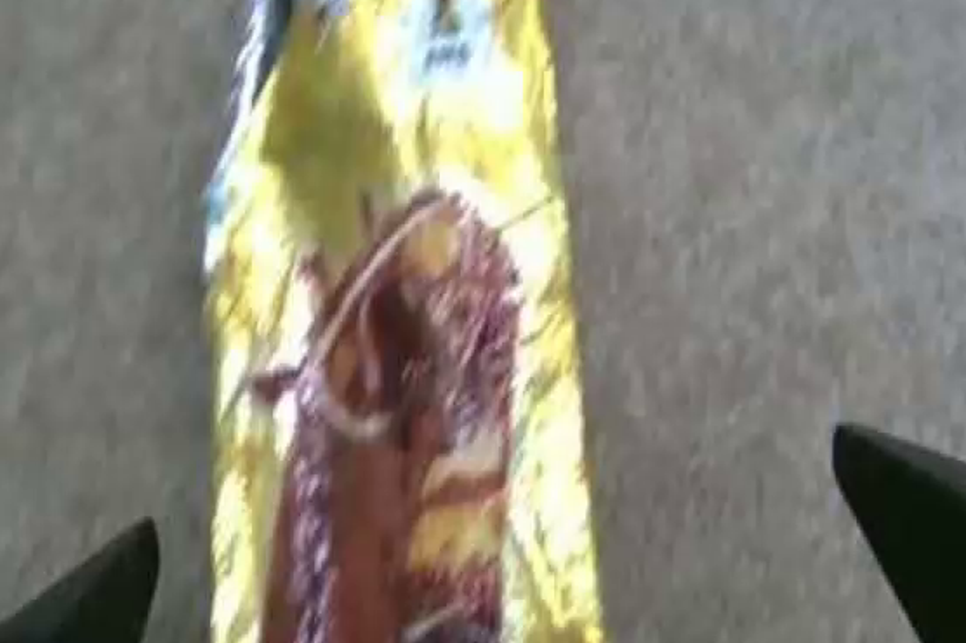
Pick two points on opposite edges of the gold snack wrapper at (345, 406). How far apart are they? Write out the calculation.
True size: about 6.2 cm
Endpoints: (215, 415), (580, 392)
Size in pixels = sqrt((580 - 215)^2 + (415 - 392)^2) = 366 px
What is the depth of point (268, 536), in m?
0.131
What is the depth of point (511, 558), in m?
0.138
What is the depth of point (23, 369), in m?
0.136
